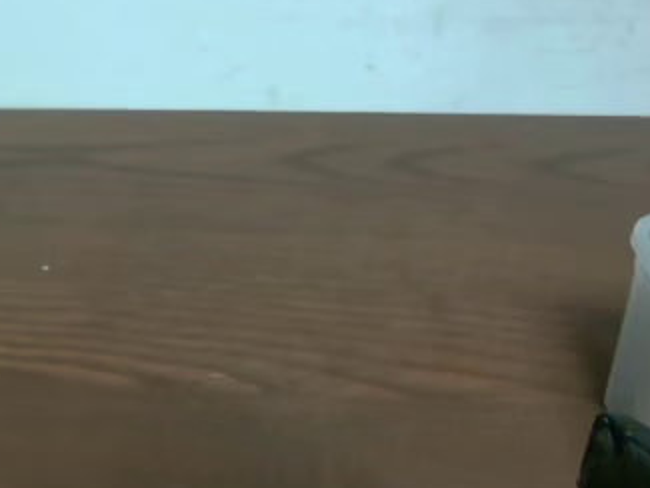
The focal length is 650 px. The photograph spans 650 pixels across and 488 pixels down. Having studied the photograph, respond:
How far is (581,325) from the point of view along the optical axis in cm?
37.5

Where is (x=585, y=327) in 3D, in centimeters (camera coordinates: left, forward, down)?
(-14.2, 37.4, 4.5)

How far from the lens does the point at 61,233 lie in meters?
0.43

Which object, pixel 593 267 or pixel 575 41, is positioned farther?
pixel 575 41

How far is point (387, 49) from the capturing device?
56.2 cm

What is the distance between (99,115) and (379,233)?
314 millimetres

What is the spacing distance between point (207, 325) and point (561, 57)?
392mm

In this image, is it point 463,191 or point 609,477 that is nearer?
point 609,477

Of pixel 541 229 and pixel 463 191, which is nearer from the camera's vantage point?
pixel 541 229

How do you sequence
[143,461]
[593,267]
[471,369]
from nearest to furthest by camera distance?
[143,461] → [471,369] → [593,267]

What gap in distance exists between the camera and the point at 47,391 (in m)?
0.32

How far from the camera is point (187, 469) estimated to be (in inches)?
11.26

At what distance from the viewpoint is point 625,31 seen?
55.4 cm

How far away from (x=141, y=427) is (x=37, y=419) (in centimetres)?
5.1

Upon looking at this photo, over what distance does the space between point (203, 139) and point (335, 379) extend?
29.4 centimetres

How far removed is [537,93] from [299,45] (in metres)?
0.21

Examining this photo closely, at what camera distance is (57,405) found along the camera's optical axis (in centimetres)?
31.0

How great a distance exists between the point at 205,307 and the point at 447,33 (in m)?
0.33

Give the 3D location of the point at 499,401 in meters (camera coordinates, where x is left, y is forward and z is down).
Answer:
(-0.083, 0.327, 0.076)

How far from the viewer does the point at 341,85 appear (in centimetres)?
58.2

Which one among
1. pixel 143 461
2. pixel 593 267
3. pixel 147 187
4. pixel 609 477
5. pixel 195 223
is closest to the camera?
pixel 609 477

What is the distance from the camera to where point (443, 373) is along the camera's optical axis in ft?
1.12

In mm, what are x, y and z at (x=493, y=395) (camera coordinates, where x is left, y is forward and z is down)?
(-81, 331, 74)
